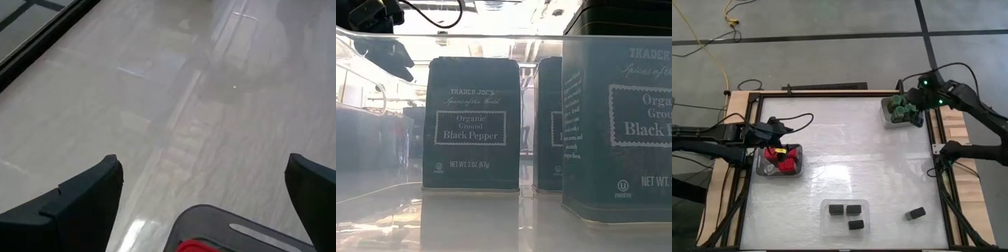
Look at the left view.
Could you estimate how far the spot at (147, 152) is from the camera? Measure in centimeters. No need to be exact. about 31 cm
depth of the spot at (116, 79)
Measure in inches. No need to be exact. about 15 in
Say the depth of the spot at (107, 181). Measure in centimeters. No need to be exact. about 9 cm
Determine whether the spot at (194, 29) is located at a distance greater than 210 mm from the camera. yes
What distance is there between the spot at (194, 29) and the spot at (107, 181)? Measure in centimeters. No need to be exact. about 39 cm
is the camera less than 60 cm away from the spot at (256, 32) yes
